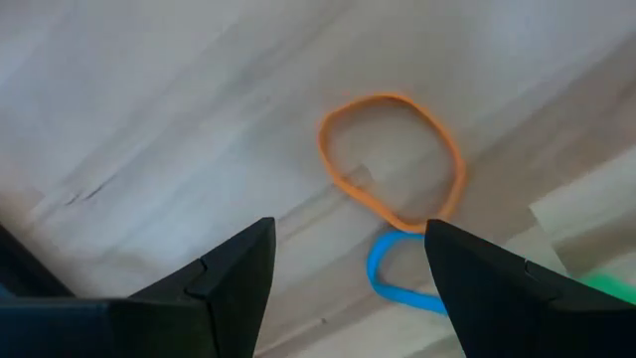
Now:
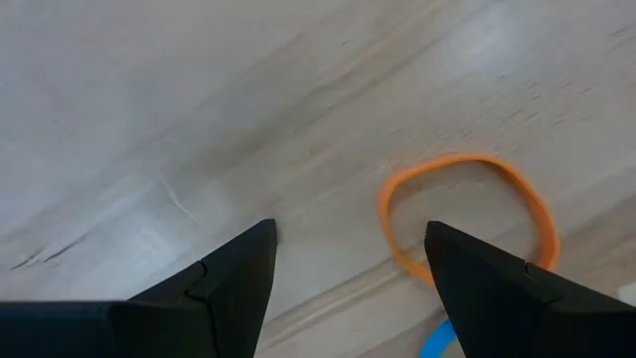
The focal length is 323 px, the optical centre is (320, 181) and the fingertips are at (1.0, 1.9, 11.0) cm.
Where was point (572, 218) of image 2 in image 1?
[475, 143]
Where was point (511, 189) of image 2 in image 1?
[419, 121]
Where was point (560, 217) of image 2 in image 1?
[464, 144]
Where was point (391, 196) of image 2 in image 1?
[325, 133]
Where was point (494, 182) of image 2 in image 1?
[404, 116]
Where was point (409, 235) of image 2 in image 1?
[347, 162]
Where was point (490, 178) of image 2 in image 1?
[400, 113]
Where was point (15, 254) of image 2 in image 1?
[67, 193]
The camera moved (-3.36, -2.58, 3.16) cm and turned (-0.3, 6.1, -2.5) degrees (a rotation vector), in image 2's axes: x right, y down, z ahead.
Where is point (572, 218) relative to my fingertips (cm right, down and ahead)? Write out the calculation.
Same point in image 1: (475, 143)
Lens distortion: small
With the camera's turn undone = (475, 143) rotated by (0.3, -6.1, 2.5) degrees = (436, 149)
Parallax in x = 436 - 572 = -136 px
Pixels from centre = 436 - 320 = 116 px
Depth = (focal length · move right - pixels from centre · move ahead) / parallax = (323 · (-3.36) - 116 · 3.16) / (-136) = (-1085.28 - 366.56) / (-136) = -1451.84 / (-136) = 10.7 cm
Right of the camera ≈ 8.5 cm
Down from the camera ≈ 1.2 cm
From the fingertips = (right, down, depth) - fingertips = (8.5, 1.2, 10.7) - (1.0, 1.9, 11.0) = (7.5, -0.7, -0.3) cm
Would the fingertips close on that exact spot? no
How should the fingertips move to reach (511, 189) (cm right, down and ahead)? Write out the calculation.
Same point in image 1: (419, 121)
Lens distortion: small
With the camera's turn undone = (419, 121) rotated by (0.3, -6.1, 2.5) degrees = (385, 124)
Parallax in x = 385 - 511 = -126 px
Pixels from centre = 385 - 320 = 65 px
Depth = (focal length · move right - pixels from centre · move ahead) / parallax = (323 · (-3.36) - 65 · 3.16) / (-126) = (-1085.28 - 205.4) / (-126) = -1290.68 / (-126) = 10.2 cm
Right of the camera = (x - centre x) · depth / focal length = (511 - 320) · 10.2 / 323 = 6.0 cm
Down from the camera = (y - centre y) · depth / focal length = (189 - 181) · 10.2 / 323 = 0.3 cm
From the fingertips = (right, down, depth) - fingertips = (6.0, 0.3, 10.2) - (1.0, 1.9, 11.0) = (5.0, -1.6, -0.8) cm
Would the fingertips close on that exact spot? no
